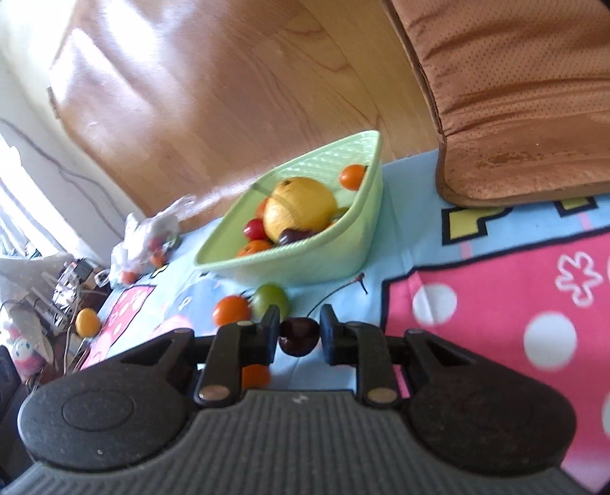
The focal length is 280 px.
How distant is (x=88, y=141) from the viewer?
0.53 m

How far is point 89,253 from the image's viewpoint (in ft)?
2.33

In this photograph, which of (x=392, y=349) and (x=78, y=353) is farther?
(x=78, y=353)

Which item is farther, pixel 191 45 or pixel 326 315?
pixel 191 45

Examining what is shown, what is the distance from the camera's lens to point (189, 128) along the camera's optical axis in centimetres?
41.6

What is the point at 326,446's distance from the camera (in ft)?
0.14

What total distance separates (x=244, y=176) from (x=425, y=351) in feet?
1.44

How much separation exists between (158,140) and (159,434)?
540mm

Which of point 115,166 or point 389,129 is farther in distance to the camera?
point 115,166

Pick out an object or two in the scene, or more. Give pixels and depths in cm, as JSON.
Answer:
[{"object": "dark cherry", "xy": [298, 337], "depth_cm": 13.1}]

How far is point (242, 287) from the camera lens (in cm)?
27.7

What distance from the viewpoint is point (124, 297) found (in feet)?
1.69

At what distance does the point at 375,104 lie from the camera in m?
0.30

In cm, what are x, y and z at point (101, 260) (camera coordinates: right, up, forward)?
(-60.2, -4.5, 71.6)

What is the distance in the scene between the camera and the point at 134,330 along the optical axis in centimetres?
36.4

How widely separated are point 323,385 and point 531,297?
4.83 inches

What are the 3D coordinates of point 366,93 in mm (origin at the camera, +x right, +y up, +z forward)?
(80, 180, 297)

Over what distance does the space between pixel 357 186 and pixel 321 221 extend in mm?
70
